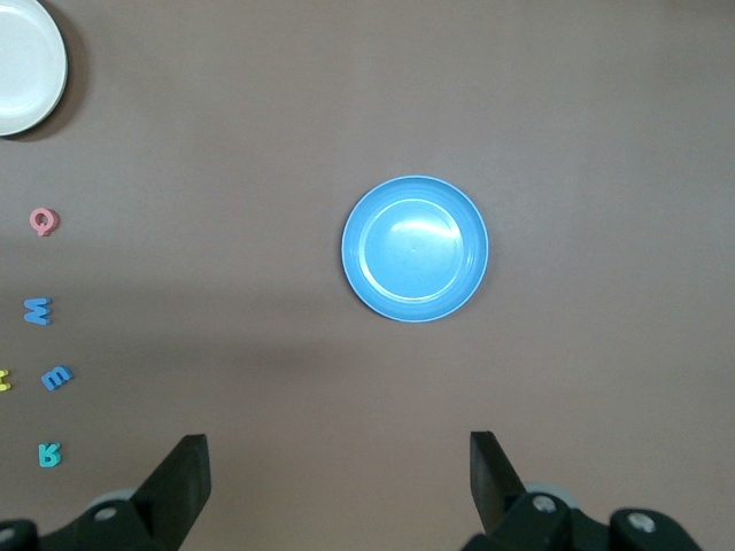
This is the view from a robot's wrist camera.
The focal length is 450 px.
width of the blue plate at (x=415, y=238) in scene = 8 in
